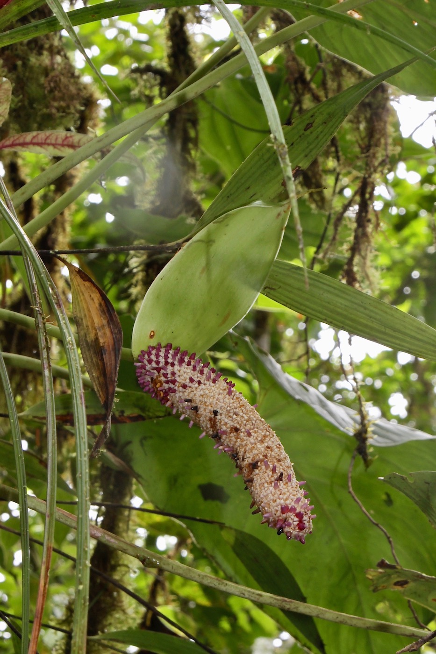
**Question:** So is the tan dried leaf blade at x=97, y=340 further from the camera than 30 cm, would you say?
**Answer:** yes

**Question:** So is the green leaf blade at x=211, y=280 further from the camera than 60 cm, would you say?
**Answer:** no

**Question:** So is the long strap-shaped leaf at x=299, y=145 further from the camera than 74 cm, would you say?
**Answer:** no

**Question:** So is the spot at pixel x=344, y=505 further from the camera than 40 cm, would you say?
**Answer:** yes

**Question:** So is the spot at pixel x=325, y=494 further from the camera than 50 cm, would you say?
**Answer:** yes

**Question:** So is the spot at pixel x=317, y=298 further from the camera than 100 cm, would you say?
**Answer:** no

